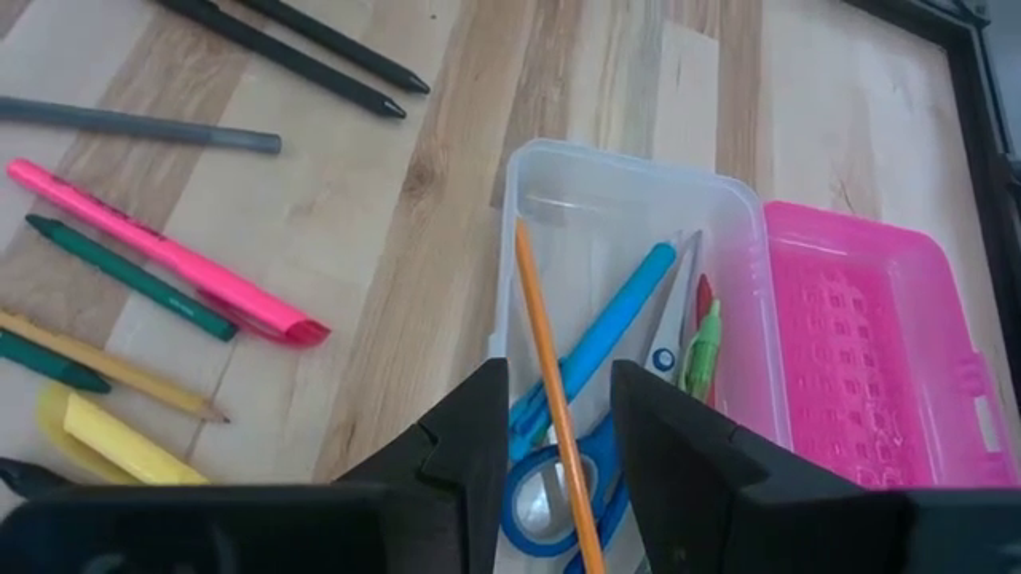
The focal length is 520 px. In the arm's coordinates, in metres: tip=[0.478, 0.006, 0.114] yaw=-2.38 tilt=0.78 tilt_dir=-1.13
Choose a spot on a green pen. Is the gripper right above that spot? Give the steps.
Green pen: pixel (75, 244)
Spot straight below the gripper: (449, 432)
Offset right in the image ≈ -0.150 m
Offset up in the image ≈ 0.064 m
Image right, in the arm's axes = (cos(yaw), sin(yaw)) = (cos(-2.38), sin(-2.38)) = (-0.724, -0.690)
Image up, in the arm's axes = (-sin(yaw), cos(yaw)) = (0.690, -0.724)
Move = offset right × image right + offset up × image up = -0.150 × (-0.724, -0.690) + 0.064 × (0.690, -0.724) = (0.153, 0.057) m
New position = tip + move = (0.478, 0.006) + (0.153, 0.057) = (0.631, 0.063) m
Distance to move = √(0.153² + 0.057²) = 0.163 m
Lined up (within 0.02 m)? 0.163 ≥ 0.02, so no
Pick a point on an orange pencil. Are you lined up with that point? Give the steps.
Orange pencil: pixel (522, 244)
Spot straight below the gripper: (449, 432)
Offset right in the image ≈ 0.025 m
Offset up in the image ≈ 0.081 m
Image right, in the arm's axes = (cos(yaw), sin(yaw)) = (cos(-2.38), sin(-2.38)) = (-0.724, -0.690)
Image up, in the arm's axes = (-sin(yaw), cos(yaw)) = (0.690, -0.724)
Move = offset right × image right + offset up × image up = 0.025 × (-0.724, -0.690) + 0.081 × (0.690, -0.724) = (0.038, -0.076) m
New position = tip + move = (0.478, 0.006) + (0.038, -0.076) = (0.516, -0.070) m
Distance to move = √(0.038² + (-0.076)²) = 0.085 m
Lined up (within 0.02 m)? 0.085 ≥ 0.02, so no
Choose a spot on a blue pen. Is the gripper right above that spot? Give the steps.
Blue pen: pixel (579, 365)
Spot straight below the gripper: (449, 432)
Offset right in the image ≈ 0.054 m
Offset up in the image ≈ 0.030 m
Image right, in the arm's axes = (cos(yaw), sin(yaw)) = (cos(-2.38), sin(-2.38)) = (-0.724, -0.690)
Image up, in the arm's axes = (-sin(yaw), cos(yaw)) = (0.690, -0.724)
Move = offset right × image right + offset up × image up = 0.054 × (-0.724, -0.690) + 0.030 × (0.690, -0.724) = (-0.018, -0.059) m
New position = tip + move = (0.478, 0.006) + (-0.018, -0.059) = (0.460, -0.053) m
Distance to move = √((-0.018)² + (-0.059)²) = 0.062 m
Lined up (within 0.02 m)? 0.062 ≥ 0.02, so no
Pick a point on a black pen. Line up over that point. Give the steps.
Black pen: pixel (331, 77)
Spot straight below the gripper: (449, 432)
Offset right in the image ≈ -0.069 m
Offset up in the image ≈ 0.167 m
Image right, in the arm's axes = (cos(yaw), sin(yaw)) = (cos(-2.38), sin(-2.38)) = (-0.724, -0.690)
Image up, in the arm's axes = (-sin(yaw), cos(yaw)) = (0.690, -0.724)
Move = offset right × image right + offset up × image up = -0.069 × (-0.724, -0.690) + 0.167 × (0.690, -0.724) = (0.165, -0.073) m
New position = tip + move = (0.478, 0.006) + (0.165, -0.073) = (0.643, -0.067) m
Distance to move = √(0.165² + (-0.073)²) = 0.180 m
Already lined up (within 0.02 m)? 0.180 ≥ 0.02, so no
